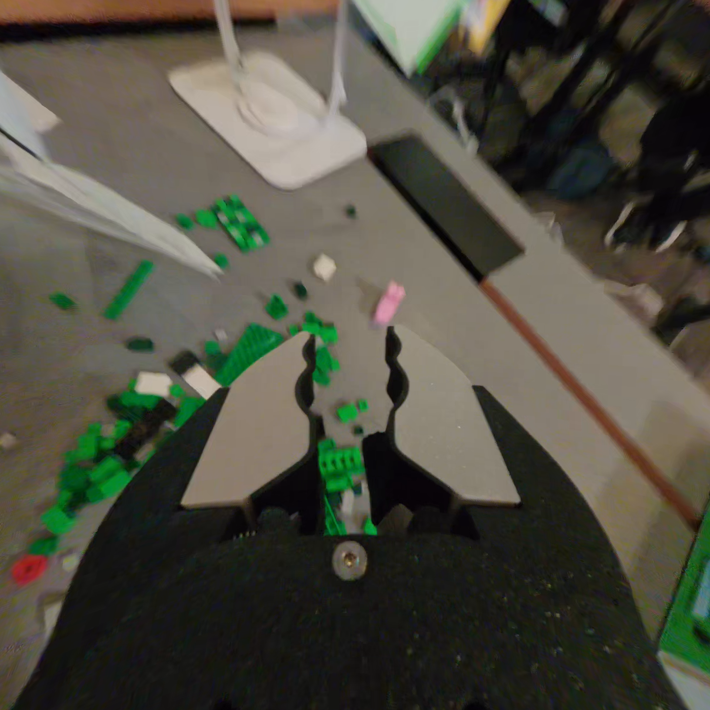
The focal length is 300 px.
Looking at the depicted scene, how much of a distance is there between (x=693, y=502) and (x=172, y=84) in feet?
2.533

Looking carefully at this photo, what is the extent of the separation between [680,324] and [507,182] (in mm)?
1117

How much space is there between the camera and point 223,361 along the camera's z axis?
0.852 ft

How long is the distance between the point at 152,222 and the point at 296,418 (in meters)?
0.198

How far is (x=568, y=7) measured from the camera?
3.566 ft

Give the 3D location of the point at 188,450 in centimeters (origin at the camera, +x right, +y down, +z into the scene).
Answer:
(-4.1, 2.3, 7.3)

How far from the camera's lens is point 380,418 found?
0.912 ft

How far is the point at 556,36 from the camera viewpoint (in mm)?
1438

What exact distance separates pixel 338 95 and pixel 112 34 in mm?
311

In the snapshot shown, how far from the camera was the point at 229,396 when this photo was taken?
9.0 centimetres

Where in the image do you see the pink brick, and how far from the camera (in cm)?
[388,305], 30.8 cm

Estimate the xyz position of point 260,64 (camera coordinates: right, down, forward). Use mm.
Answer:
(-135, -416, 426)

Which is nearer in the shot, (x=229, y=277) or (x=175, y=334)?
(x=175, y=334)

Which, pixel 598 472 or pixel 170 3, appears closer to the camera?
pixel 598 472

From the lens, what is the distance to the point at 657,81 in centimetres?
254.8

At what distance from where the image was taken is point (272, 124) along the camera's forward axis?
37.7cm

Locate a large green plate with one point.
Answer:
(249,357)

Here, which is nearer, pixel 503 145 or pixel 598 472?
pixel 598 472

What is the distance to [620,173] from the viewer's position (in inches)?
66.22
